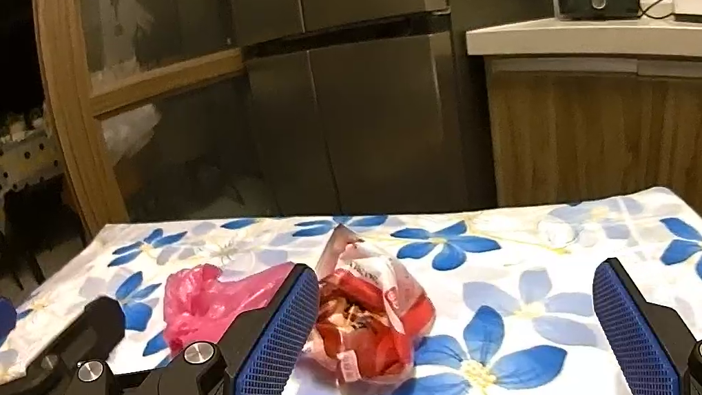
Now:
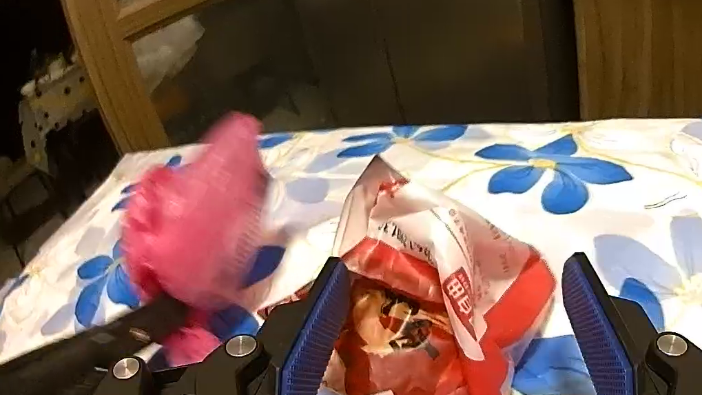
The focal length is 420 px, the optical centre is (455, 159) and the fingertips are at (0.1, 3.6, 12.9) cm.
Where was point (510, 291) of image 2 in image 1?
[411, 309]
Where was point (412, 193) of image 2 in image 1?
[366, 247]
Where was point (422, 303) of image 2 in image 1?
[367, 306]
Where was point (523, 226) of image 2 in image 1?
[418, 277]
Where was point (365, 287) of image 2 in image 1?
[336, 296]
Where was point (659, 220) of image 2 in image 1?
[513, 272]
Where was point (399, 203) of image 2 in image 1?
[359, 251]
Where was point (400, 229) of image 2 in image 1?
[359, 265]
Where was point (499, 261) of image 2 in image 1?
[405, 292]
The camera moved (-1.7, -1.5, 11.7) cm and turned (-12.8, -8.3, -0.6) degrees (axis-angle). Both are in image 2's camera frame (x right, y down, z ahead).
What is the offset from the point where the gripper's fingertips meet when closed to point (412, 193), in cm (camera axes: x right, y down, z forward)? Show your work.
Match in image 1: (366, 247)
Lens distortion: too large to triangulate
Depth ≈ 12.2 cm
Right of the camera = (x - centre x) × depth / focal length = (412 - 455) × 12.2 / 420 = -1.2 cm
Down from the camera = (y - centre y) × depth / focal length = (193 - 159) × 12.2 / 420 = 1.0 cm
Offset = (right, down, depth) - fingertips = (-1.2, 1.0, 12.2) - (0.1, 3.6, 12.9) = (-1.3, -2.6, -0.7) cm
Would the fingertips close on that exact spot? no
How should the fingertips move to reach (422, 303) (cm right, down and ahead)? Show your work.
Match in image 1: (367, 306)
Lens distortion: too large to triangulate
Depth ≈ 10.8 cm
Right of the camera = (x - centre x) × depth / focal length = (422 - 455) × 10.8 / 420 = -0.8 cm
Down from the camera = (y - centre y) × depth / focal length = (303 - 159) × 10.8 / 420 = 3.7 cm
Offset = (right, down, depth) - fingertips = (-0.8, 3.7, 10.8) - (0.1, 3.6, 12.9) = (-0.9, 0.1, -2.1) cm
Would the fingertips close on that exact spot? yes
